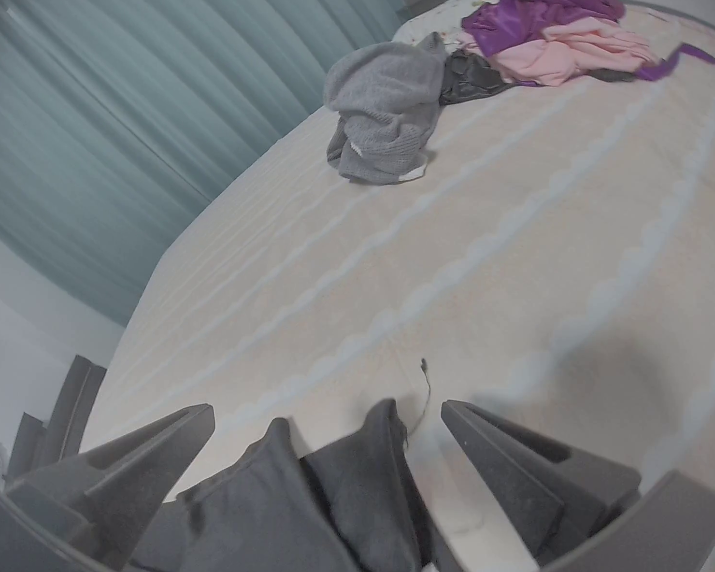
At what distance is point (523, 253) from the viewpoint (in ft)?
0.467

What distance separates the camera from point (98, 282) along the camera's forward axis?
1.402m

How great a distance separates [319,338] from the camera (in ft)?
0.632

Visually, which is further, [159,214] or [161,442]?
[159,214]

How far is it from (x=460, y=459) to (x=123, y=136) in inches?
71.63

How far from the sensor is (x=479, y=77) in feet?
0.871

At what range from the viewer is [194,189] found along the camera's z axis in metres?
1.258

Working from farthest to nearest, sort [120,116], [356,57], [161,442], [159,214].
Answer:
1. [159,214]
2. [120,116]
3. [356,57]
4. [161,442]

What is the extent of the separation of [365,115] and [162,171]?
5.008 feet

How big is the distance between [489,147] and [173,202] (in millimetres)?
1692

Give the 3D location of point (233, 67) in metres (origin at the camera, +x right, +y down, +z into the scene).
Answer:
(-0.587, -1.112, 0.910)

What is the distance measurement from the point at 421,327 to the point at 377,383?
4.4 cm

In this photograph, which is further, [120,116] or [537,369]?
[120,116]

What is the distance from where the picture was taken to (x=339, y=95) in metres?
0.271

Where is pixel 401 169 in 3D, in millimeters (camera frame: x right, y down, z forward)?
(46, -116, 238)

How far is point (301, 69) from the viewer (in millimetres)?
1019

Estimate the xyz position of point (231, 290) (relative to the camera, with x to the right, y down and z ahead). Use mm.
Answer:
(-178, 7, 328)

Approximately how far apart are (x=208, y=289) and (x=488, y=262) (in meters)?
0.413

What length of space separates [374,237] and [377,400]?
0.455 feet

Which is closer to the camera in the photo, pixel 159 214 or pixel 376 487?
pixel 376 487

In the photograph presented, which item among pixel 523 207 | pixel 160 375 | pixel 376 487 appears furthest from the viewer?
pixel 160 375

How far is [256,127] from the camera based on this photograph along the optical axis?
1152mm

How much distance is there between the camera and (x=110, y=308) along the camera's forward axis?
1592 mm
